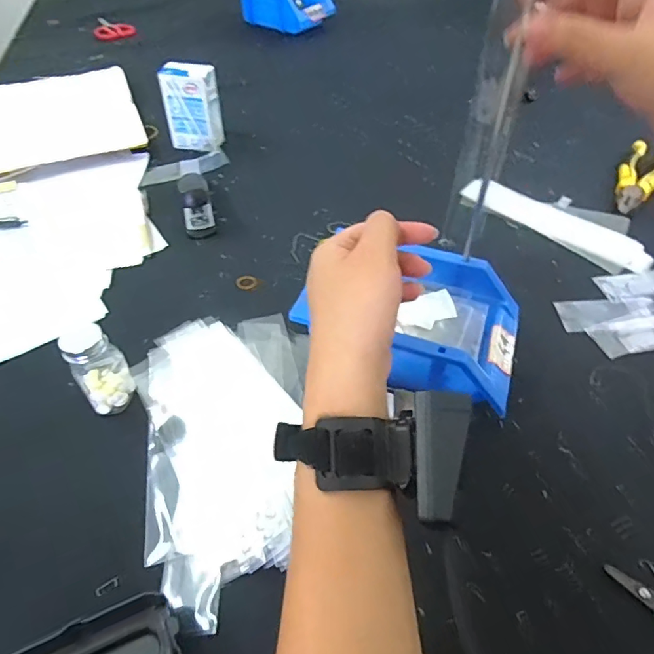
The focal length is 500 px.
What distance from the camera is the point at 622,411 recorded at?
431 mm

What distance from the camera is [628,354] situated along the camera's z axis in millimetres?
470

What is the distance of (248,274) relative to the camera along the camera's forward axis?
0.540m

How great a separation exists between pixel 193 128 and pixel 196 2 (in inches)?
25.65

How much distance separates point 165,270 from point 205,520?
28.7 centimetres

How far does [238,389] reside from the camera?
17.11 inches

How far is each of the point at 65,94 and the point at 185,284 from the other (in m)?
0.472

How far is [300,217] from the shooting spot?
60.9 centimetres

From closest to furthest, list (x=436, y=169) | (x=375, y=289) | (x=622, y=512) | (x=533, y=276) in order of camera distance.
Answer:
(x=375, y=289) → (x=622, y=512) → (x=533, y=276) → (x=436, y=169)

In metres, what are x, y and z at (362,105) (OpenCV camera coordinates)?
(0.058, -0.364, 0.818)

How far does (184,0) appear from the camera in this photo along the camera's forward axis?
3.742 feet

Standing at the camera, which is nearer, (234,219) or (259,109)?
(234,219)

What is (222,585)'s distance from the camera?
1.073ft

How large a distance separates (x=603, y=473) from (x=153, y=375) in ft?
1.263

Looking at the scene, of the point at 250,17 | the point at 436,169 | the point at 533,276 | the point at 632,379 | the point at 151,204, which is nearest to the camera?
the point at 632,379

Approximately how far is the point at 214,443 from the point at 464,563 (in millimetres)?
208

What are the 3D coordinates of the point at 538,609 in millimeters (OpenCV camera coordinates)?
(141, 187, 330)

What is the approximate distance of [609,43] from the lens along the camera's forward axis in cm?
27.2

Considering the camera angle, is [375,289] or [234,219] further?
[234,219]

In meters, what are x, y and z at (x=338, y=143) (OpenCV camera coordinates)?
(0.017, -0.275, 0.746)

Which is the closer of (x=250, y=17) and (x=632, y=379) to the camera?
(x=632, y=379)

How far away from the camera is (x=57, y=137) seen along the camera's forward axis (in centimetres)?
69.4

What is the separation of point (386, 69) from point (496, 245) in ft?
1.702
